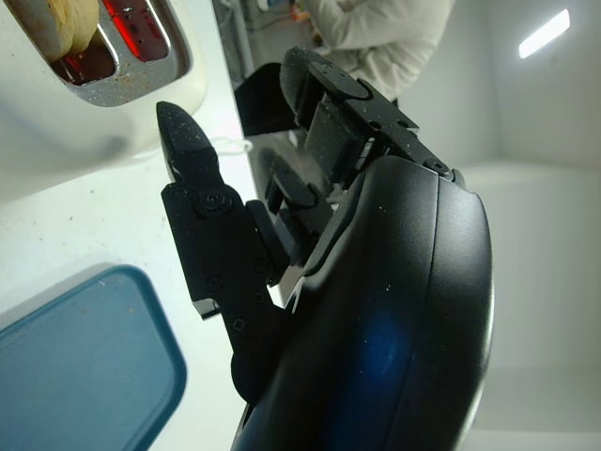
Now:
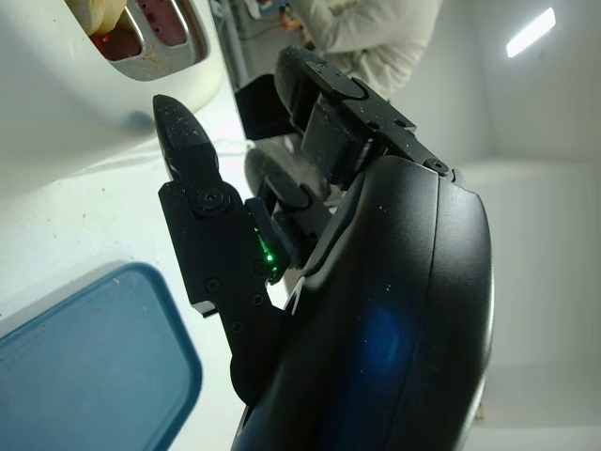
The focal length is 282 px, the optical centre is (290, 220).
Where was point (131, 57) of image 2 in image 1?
[103, 79]
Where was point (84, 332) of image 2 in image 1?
[68, 334]
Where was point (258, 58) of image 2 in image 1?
[265, 49]
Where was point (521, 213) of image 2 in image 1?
[524, 218]
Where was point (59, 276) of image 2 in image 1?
[44, 279]
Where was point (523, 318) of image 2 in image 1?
[520, 323]
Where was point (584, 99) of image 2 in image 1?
[594, 104]
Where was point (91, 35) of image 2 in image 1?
[62, 57]
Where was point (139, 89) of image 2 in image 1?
[106, 116]
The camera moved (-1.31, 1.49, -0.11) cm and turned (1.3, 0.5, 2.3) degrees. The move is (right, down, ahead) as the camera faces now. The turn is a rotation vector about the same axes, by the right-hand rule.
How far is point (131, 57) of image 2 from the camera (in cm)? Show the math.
Same point in image 1: (103, 79)
Lens distortion: small
Without the rotation = (103, 79) rotated by (-1.3, -0.5, -2.3) degrees = (96, 94)
Shift in y = 94 − 57 = 37 px
Pixels from centre = 94 − 220 = -126 px
Depth = (focal length × move down − pixels from centre × move ahead) / shift = (282 × 1.49 − (-126) × (-0.11)) / 37 = (420.18 − 13.86) / 37 = 406.32 / 37 = 11.0 cm
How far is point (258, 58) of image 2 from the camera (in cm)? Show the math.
Same point in image 1: (265, 49)
Lens distortion: small
Without the rotation = (265, 49) rotated by (-1.3, -0.5, -2.3) degrees = (256, 59)
Shift in x = 256 − 258 = -2 px, too small to triangulate
Depth by eye ≈ 254.9 cm
